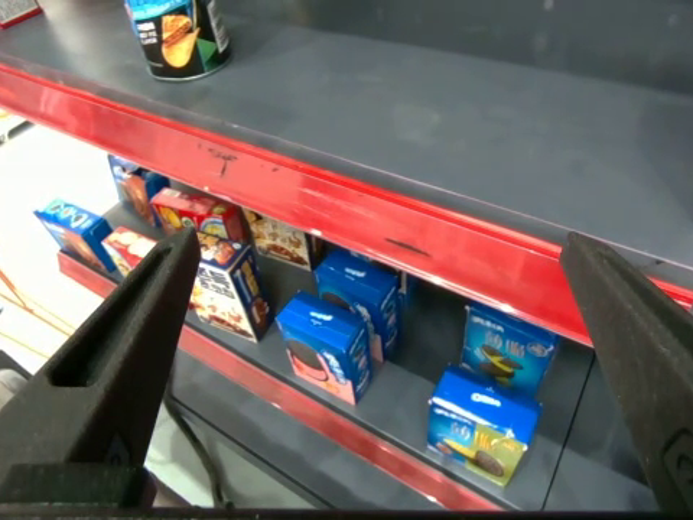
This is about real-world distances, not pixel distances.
* **Euclidean distance pixel (299, 36) to pixel (599, 90):** 235 mm
* **more distant: pixel (299, 36) or pixel (225, 403):** Pixel (225, 403)
* **relative depth pixel (446, 403) wrt pixel (350, 26):** 61 mm
